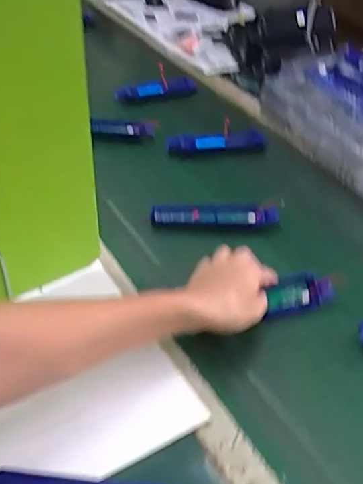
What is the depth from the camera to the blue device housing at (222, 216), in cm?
71.0
